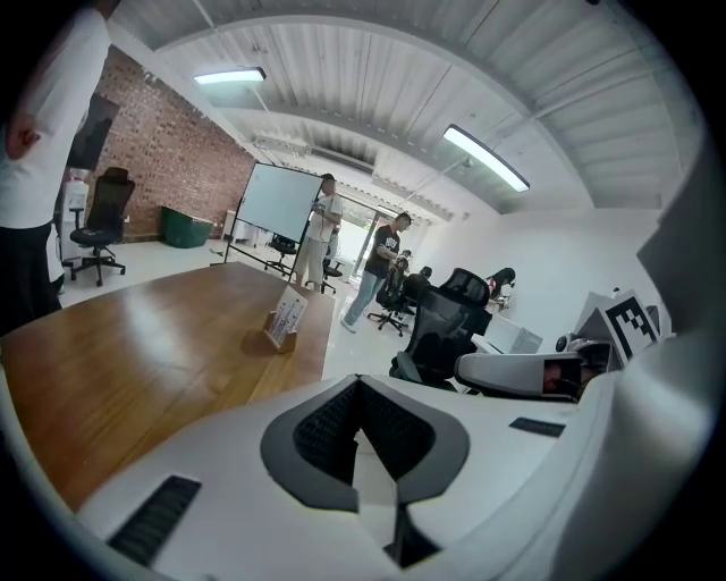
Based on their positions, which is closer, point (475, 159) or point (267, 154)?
point (475, 159)

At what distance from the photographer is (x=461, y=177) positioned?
247.4 cm

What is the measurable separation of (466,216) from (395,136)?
2.762 meters

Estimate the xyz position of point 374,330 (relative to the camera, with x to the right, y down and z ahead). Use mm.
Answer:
(240, 699, 2728)

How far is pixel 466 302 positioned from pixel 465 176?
110.54 inches

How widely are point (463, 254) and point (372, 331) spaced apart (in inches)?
110.89

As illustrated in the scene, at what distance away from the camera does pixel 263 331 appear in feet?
1.426

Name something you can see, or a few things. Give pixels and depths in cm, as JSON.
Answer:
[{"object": "card", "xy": [289, 312], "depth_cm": 41.7}]

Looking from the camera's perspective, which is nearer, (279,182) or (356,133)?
(279,182)

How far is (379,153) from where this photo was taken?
2.926m

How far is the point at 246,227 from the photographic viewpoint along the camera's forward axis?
4.148 metres

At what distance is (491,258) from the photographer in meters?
2.789

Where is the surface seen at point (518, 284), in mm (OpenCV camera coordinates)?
(2490, -56, 2123)

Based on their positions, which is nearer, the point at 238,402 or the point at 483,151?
the point at 238,402

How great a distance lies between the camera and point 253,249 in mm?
4130

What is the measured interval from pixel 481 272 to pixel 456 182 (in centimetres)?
177.2

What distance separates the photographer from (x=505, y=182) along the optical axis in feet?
6.550

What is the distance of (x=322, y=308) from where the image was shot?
0.776 metres
